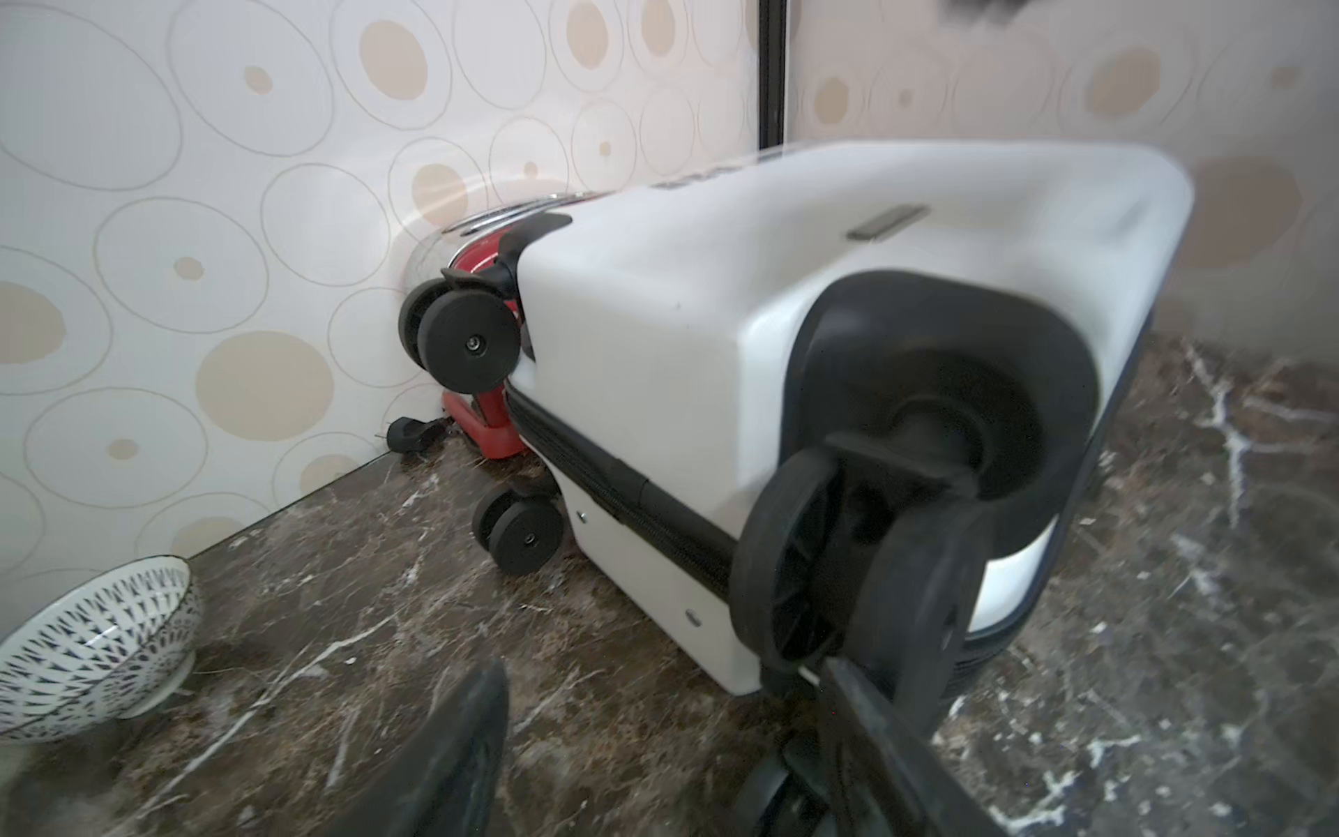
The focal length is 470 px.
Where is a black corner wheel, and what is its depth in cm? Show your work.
Pixel: (467, 329)
Endpoints: (468, 289), (468, 394)
Apparent size = 394 - 289 = 105 px
True size ≈ 5.6 cm
Depth = focal length * true size / apparent size = 470 * 5.6 / 105 = 25.1 cm
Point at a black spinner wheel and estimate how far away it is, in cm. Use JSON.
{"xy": [778, 623], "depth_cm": 12.0}
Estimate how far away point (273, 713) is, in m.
0.305
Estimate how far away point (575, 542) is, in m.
0.382
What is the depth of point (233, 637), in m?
0.353
